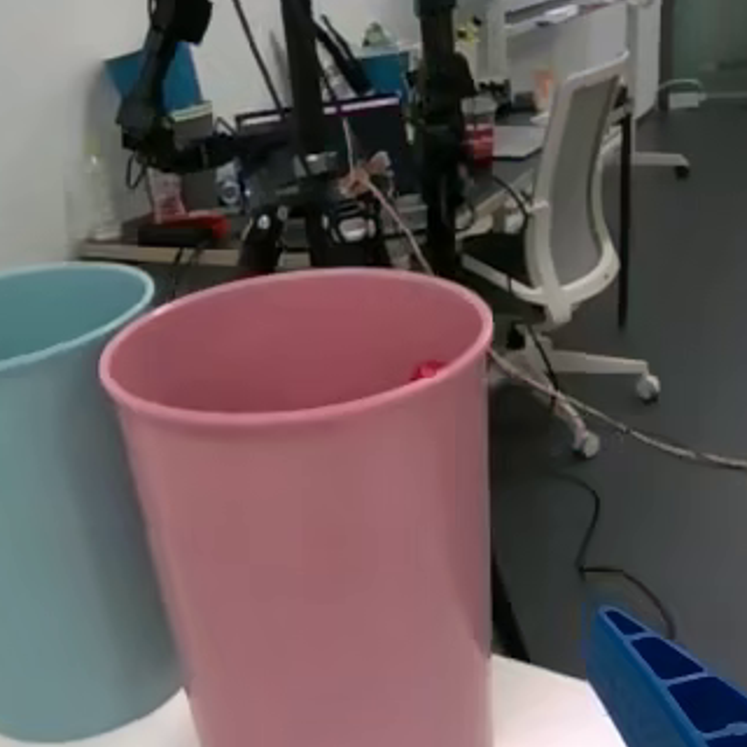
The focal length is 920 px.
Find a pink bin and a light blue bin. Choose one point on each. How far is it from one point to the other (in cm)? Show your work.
Pink bin: pixel (323, 566), depth ~ 33.8 cm
Light blue bin: pixel (17, 496), depth ~ 42.7 cm
Gap in the image plane ~ 13.5 cm
Depth gap = 42.7 - 33.8 = 8.9 cm
Straight-line distance = sqrt(gap in the image plane**2 + depth gap**2) = sqrt(13.5**2 + 8.9**2) = 16.2 cm
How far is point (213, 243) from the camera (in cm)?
185.7
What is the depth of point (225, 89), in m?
2.391
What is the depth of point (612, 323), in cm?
296.6
